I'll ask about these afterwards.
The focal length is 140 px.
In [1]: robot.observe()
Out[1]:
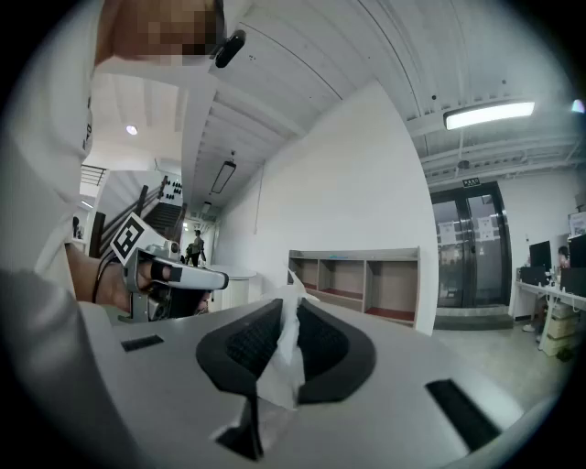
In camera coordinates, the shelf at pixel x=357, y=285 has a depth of 0.77 meters.
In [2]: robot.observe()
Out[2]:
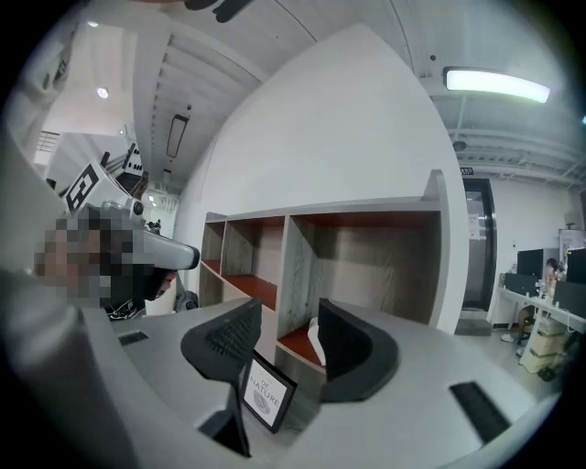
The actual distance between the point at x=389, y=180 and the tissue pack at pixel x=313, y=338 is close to 0.39 meters.
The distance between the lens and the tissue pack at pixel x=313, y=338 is 0.25 meters.
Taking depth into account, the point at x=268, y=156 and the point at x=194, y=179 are 2.39 meters apart.
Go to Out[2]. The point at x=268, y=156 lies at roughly 0.61 meters from the camera.
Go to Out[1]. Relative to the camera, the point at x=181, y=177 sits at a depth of 2.33 meters.
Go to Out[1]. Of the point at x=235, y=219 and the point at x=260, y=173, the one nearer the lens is the point at x=260, y=173.
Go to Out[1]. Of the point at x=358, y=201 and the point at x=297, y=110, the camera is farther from the point at x=297, y=110.
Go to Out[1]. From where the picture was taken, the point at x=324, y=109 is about 1.28 meters away.
